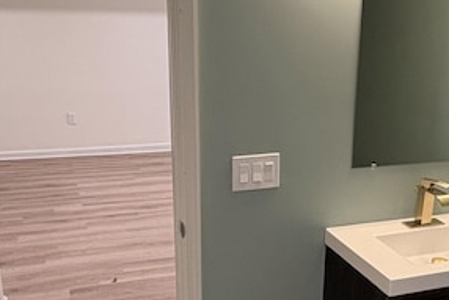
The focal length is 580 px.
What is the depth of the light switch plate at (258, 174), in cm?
197.7
